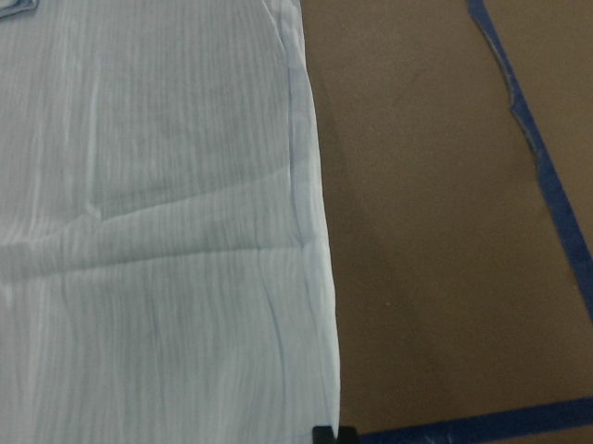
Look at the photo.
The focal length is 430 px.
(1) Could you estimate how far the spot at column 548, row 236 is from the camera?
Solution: roughly 7.6 in
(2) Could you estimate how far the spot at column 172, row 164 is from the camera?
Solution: roughly 9.3 in
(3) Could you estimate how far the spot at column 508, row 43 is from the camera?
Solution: roughly 9.2 in
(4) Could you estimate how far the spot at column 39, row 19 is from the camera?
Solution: roughly 11.6 in
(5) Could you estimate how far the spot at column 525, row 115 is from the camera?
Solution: roughly 8.5 in
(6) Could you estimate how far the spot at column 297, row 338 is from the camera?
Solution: roughly 7.6 in
